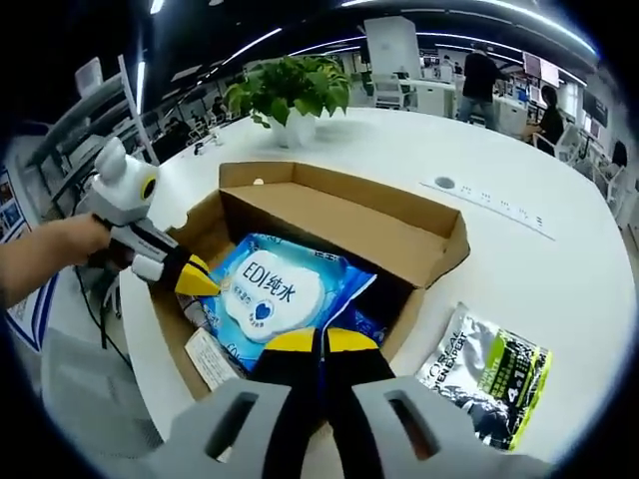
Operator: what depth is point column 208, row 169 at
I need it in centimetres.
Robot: 66.7cm.
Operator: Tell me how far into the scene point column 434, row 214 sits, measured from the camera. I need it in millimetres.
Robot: 238mm.
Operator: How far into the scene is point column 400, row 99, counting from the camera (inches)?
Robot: 96.0in.
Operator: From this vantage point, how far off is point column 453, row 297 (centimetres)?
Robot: 19.1cm.
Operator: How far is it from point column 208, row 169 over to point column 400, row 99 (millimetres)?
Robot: 2959mm.
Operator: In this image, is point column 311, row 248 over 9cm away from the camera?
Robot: Yes.
